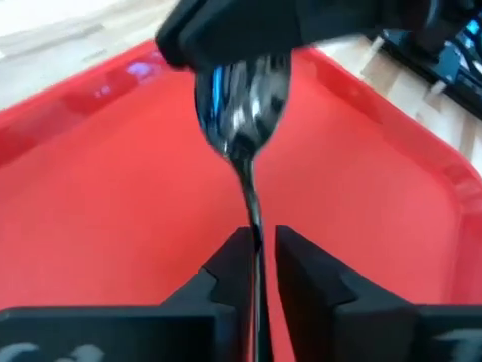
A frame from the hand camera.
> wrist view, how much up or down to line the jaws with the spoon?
1.9 inches up
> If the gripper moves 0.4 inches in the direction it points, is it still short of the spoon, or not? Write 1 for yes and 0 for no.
1
